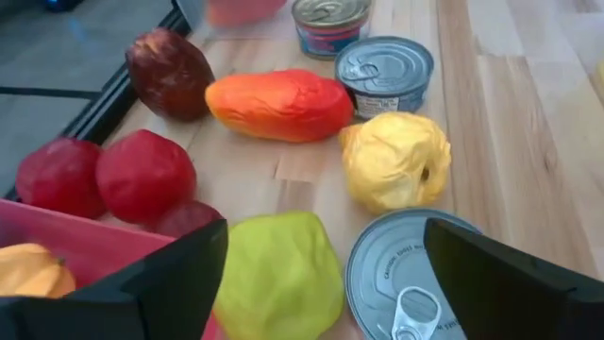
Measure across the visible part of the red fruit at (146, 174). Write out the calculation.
True span: about 6.1 cm
Edge pixels: (106, 202), (183, 150)
Apparent span = sqrt((183 - 106)^2 + (202 - 150)^2) = 93 px
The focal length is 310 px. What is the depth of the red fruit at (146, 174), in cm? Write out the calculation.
Distance = focal length * true span / apparent span = 310 * 6.1 / 93 = 20.3 cm
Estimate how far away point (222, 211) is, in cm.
23.9
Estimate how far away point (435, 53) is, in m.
0.321
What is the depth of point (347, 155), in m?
0.198
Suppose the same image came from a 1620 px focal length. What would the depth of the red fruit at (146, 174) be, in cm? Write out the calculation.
Distance = focal length * true span / apparent span = 1620 * 6.1 / 93 = 106.3 cm
